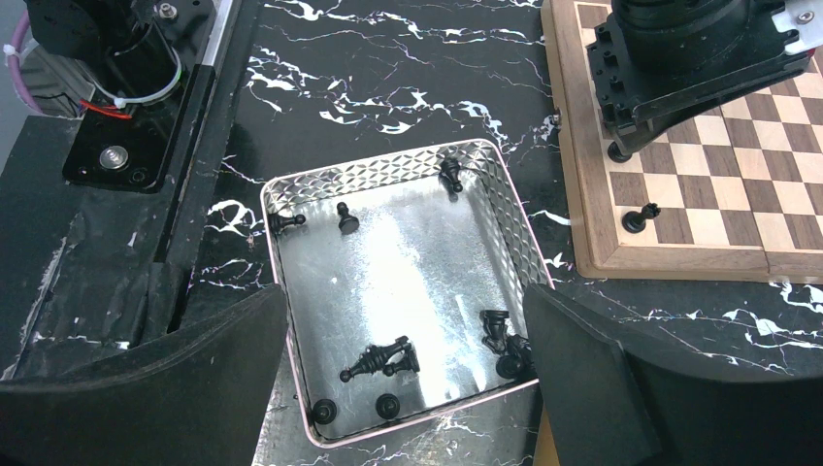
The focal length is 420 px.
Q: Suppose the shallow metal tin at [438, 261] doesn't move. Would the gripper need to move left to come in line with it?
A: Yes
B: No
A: B
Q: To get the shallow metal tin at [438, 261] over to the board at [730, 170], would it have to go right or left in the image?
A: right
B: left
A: A
